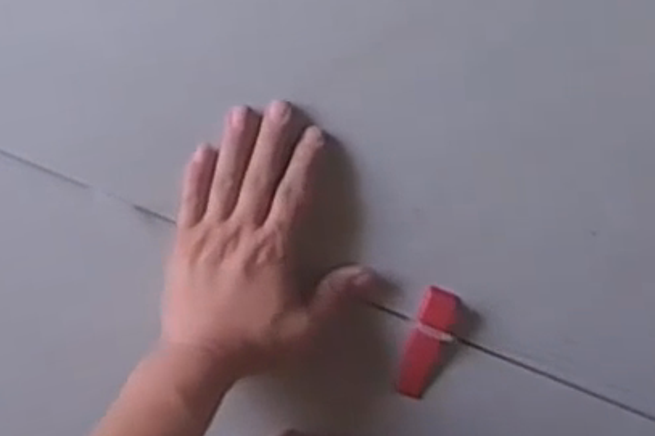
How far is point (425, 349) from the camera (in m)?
0.654
